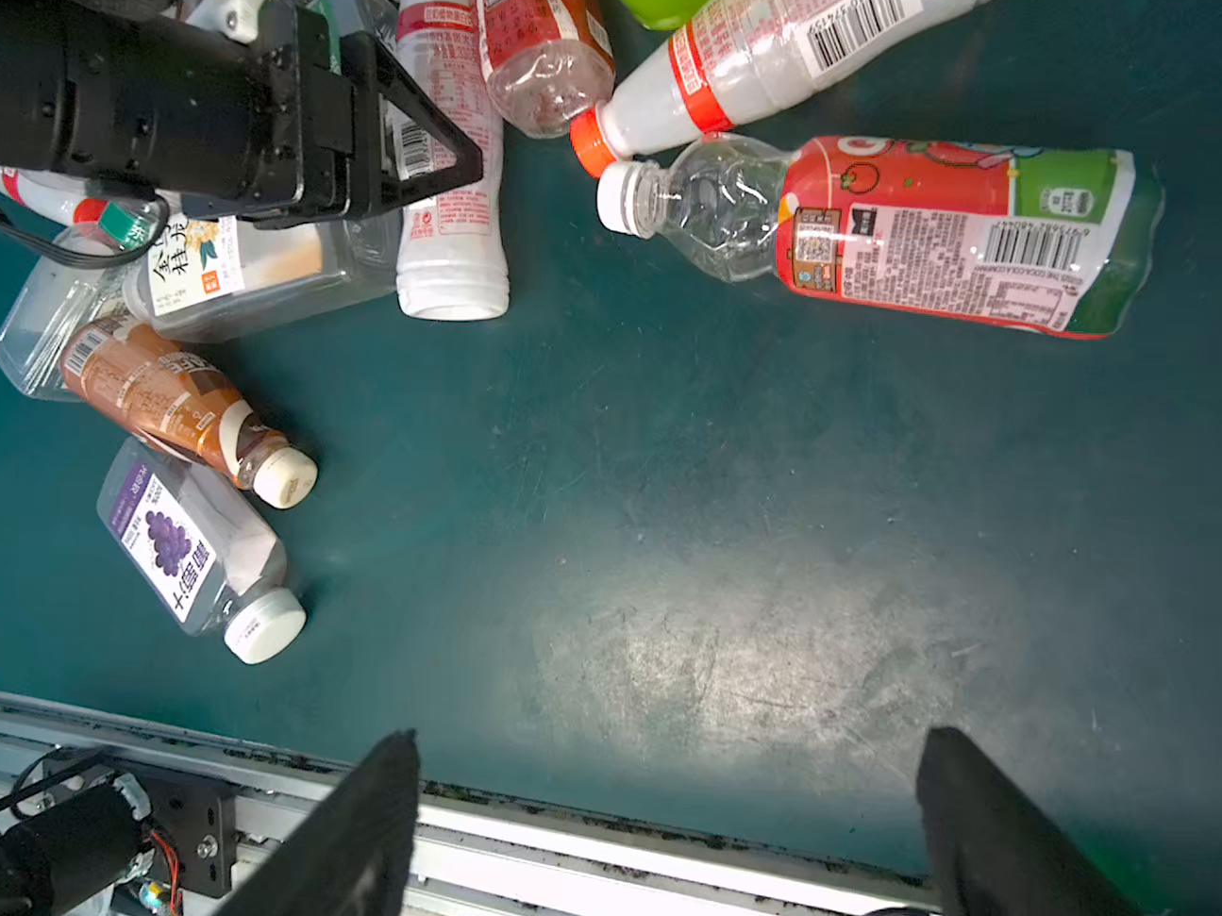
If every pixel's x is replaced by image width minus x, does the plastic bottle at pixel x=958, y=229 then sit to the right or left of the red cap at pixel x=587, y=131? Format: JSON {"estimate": "left"}
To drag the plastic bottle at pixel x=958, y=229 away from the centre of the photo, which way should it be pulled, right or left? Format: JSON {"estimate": "right"}
